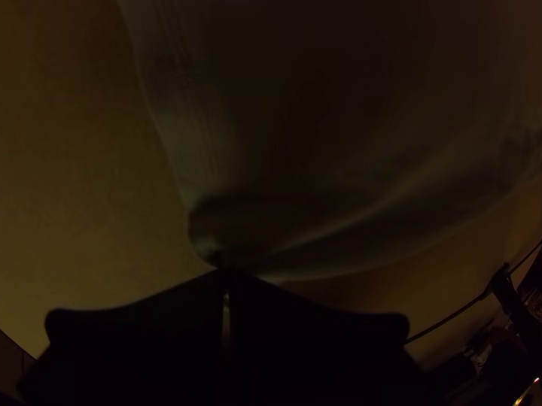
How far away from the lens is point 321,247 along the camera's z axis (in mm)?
121

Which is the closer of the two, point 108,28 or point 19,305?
point 108,28

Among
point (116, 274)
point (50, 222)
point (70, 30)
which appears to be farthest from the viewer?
point (116, 274)

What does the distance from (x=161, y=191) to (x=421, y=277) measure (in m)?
0.195

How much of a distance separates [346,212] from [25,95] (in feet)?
0.494

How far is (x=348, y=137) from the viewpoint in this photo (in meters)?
0.095

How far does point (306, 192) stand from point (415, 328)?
244mm

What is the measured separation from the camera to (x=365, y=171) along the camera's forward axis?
0.341ft

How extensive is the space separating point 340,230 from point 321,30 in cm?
8.5

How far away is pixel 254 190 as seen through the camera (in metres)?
0.099

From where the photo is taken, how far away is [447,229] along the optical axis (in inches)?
5.30

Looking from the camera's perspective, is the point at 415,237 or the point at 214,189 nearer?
the point at 214,189

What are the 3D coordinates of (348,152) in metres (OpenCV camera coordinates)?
(0.031, -0.020, 0.098)

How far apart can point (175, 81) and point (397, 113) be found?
0.306 feet

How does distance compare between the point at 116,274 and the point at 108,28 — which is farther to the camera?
the point at 116,274

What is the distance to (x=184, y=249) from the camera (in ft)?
0.391

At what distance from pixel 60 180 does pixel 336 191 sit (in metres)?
0.122

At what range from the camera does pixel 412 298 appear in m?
0.191

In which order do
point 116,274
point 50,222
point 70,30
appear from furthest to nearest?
point 116,274 → point 50,222 → point 70,30

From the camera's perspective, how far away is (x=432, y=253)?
0.164m

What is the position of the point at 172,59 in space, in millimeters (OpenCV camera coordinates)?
(-32, -51, 76)

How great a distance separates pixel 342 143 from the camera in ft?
0.315

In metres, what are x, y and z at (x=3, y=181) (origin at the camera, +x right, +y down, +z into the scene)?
(-0.133, -0.012, 0.078)
